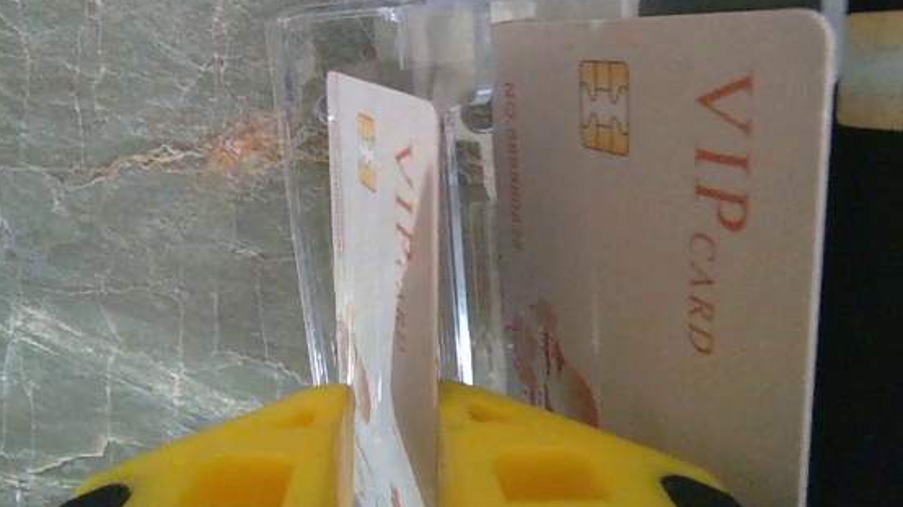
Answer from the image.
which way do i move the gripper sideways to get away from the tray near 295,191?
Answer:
right
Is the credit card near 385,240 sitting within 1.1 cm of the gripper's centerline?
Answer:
No
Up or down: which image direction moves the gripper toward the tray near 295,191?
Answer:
up
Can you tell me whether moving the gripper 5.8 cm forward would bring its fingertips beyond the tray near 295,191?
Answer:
Yes
